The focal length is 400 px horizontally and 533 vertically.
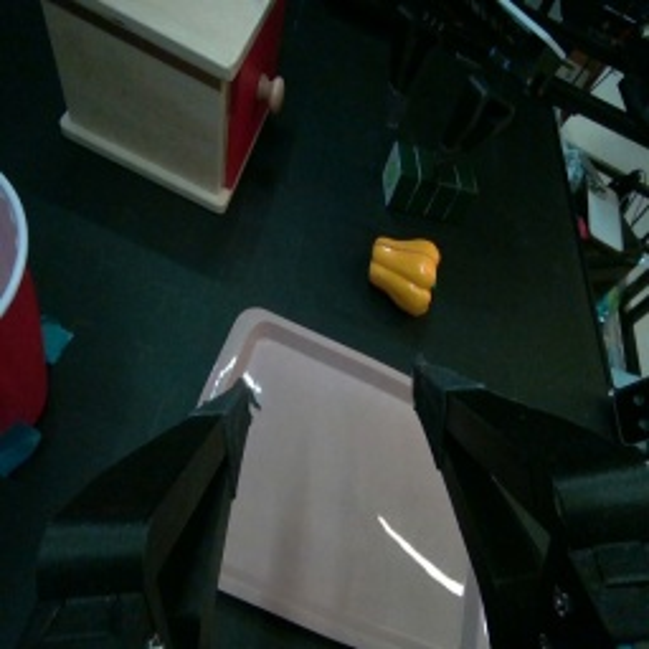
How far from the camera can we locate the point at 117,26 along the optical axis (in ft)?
0.837

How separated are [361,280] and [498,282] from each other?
0.152 meters

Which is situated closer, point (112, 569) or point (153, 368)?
point (112, 569)

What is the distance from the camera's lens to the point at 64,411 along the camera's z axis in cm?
24.3

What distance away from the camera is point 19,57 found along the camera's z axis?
344mm

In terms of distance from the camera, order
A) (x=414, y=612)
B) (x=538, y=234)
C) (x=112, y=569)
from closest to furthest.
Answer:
(x=112, y=569) < (x=414, y=612) < (x=538, y=234)

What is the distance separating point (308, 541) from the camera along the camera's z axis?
25.3 centimetres

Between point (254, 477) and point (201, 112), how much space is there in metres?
0.194

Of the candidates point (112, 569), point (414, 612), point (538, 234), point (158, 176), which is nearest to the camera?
point (112, 569)

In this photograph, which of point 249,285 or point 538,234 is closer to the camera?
point 249,285

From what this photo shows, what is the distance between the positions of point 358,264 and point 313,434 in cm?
12.9

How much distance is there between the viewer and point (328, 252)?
351 millimetres

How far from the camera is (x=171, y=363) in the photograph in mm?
272

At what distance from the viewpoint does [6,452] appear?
21.5cm

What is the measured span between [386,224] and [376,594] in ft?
0.805

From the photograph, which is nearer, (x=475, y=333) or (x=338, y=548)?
(x=338, y=548)

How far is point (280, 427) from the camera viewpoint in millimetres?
276

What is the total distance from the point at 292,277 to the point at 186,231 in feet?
0.292

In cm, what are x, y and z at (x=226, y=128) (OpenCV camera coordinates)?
(-7.2, -10.9, 28.7)

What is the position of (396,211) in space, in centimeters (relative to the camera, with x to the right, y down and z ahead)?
(7.1, -8.7, 39.9)

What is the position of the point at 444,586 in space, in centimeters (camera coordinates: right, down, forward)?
(8.0, 13.1, 26.6)

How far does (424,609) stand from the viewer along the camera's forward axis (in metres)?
0.257

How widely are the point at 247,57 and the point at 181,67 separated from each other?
47 millimetres
